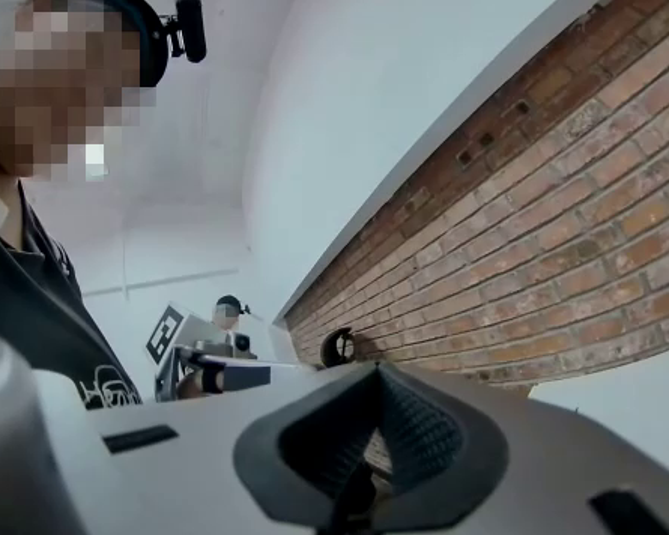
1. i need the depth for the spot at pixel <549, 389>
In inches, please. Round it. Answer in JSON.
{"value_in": 14}
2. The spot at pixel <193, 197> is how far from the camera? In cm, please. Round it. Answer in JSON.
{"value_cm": 268}
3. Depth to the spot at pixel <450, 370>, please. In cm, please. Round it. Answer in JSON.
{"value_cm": 67}
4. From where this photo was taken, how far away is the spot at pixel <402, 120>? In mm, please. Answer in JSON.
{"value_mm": 504}
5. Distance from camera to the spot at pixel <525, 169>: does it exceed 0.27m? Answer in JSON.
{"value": true}
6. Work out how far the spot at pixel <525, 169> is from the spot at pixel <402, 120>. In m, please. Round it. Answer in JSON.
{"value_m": 0.33}
